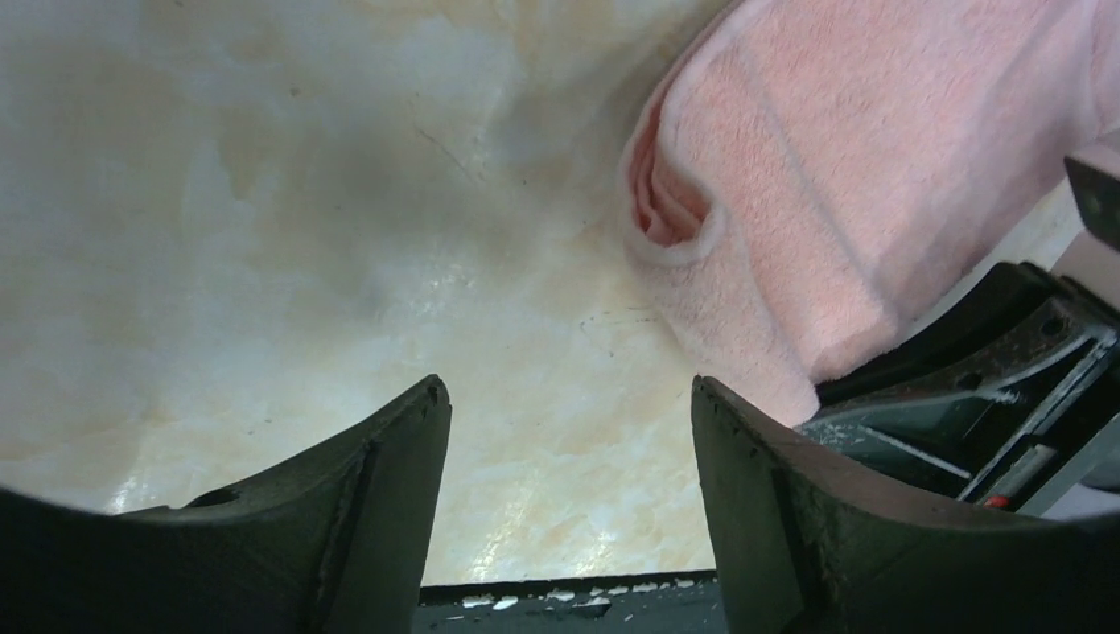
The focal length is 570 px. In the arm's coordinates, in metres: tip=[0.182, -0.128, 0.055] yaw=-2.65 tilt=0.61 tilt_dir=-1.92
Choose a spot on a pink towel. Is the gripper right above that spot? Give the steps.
Pink towel: pixel (861, 126)
Spot straight below the gripper: (502, 317)
Error right in the image ≈ 0.150 m
Error up in the image ≈ 0.051 m
Image right, in the arm's axes = (cos(yaw), sin(yaw)) = (cos(-2.65), sin(-2.65)) = (-0.882, -0.472)
Image up, in the arm's axes = (-sin(yaw), cos(yaw)) = (0.472, -0.882)
Move = error right · image right + error up · image up = 0.150 · (-0.882, -0.472) + 0.051 · (0.472, -0.882) = (-0.108, -0.116) m
New position = tip + move = (0.182, -0.128) + (-0.108, -0.116) = (0.074, -0.244) m
Distance to move = √((-0.108)² + (-0.116)²) = 0.158 m
Lined up (within 0.02 m)? 0.158 ≥ 0.02, so no
